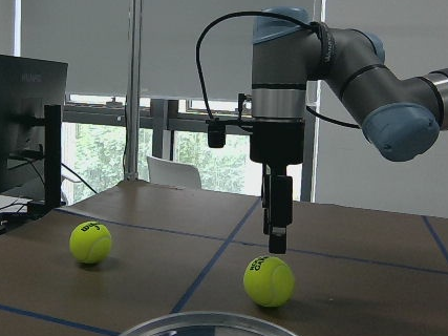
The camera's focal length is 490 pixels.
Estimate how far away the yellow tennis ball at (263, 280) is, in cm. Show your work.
Physical size ≈ 6.8 cm
Endpoints: (243, 280), (294, 280)
Size in the image = 294 - 243 = 51 px
Distance from the camera = focal length · physical size / size in the image = 490 · 6.8 / 51 = 65.3 cm
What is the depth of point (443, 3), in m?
2.13
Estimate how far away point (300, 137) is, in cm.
64.0
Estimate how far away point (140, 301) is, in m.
0.67
